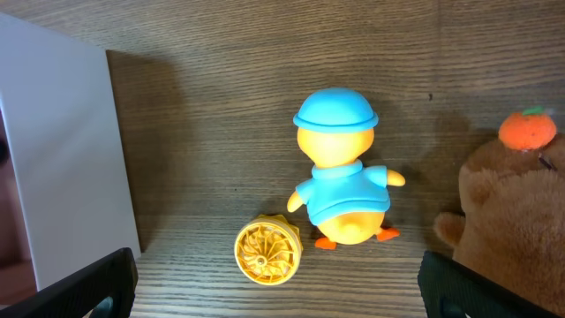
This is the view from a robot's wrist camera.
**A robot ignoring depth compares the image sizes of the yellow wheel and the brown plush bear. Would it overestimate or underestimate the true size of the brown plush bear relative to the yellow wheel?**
overestimate

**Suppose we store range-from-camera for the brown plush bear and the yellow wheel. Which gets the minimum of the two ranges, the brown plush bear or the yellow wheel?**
the brown plush bear

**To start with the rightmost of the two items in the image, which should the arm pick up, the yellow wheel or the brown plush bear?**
the brown plush bear

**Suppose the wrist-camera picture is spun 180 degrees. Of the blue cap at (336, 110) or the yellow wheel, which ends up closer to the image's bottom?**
the blue cap

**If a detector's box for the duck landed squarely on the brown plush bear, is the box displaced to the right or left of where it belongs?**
right

